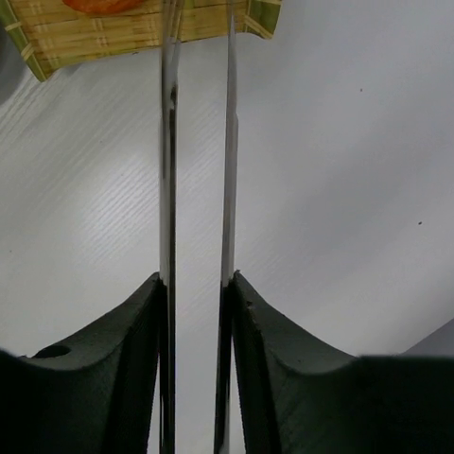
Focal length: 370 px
**Question:** does the tool need to go right to center on the yellow woven tray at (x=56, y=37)
Answer yes or no.
**Answer:** no

**Question:** remaining TCP advance to the yellow woven tray, in centimetres?
**Answer:** approx. 11.1cm

